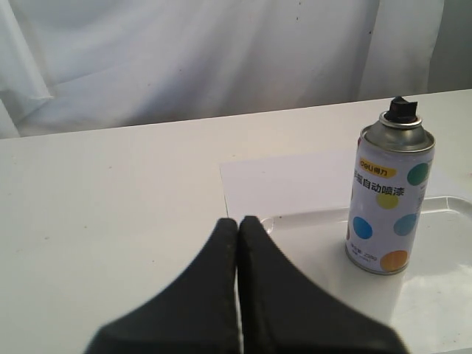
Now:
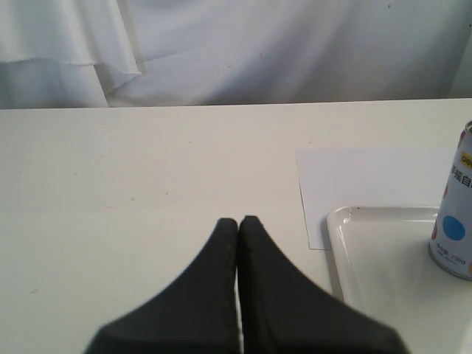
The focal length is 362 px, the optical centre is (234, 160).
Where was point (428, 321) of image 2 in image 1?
hidden
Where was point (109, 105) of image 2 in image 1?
[20, 134]
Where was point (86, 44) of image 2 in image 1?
out of view
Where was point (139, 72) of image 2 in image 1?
[51, 96]
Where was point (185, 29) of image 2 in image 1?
[97, 49]
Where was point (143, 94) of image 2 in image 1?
[58, 118]
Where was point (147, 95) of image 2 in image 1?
[63, 120]
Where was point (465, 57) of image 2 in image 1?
[368, 63]
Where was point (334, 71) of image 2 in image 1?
[253, 82]
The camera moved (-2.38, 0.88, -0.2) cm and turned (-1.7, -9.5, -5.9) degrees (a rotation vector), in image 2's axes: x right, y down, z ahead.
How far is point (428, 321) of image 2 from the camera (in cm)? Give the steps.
Match in image 1: hidden, so can't triangulate
Depth: about 30.0 cm
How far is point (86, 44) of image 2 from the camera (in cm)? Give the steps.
Match in image 1: out of view, so can't triangulate
Depth: about 81.4 cm
